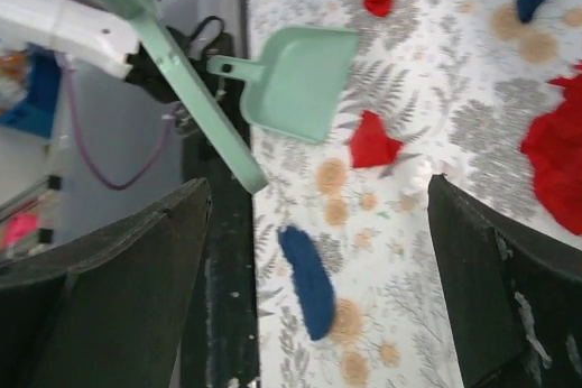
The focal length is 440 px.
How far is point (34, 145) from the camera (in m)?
2.233
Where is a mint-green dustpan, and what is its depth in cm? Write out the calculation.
Location: (296, 80)
Opposite edges: (260, 125), (291, 25)
Apparent size = √((291 − 260)² + (125 − 25)²) = 105 px
True size ≈ 13.6 cm
Depth = focal length × true size / apparent size = 440 × 13.6 / 105 = 57.0 cm
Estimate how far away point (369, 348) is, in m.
0.395
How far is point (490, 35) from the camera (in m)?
0.423
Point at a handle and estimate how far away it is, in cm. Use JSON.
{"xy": [229, 66], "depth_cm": 62.1}
